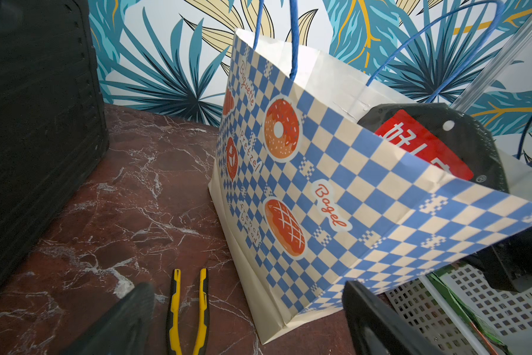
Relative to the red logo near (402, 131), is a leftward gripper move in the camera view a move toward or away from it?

away from

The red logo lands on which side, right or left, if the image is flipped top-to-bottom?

right

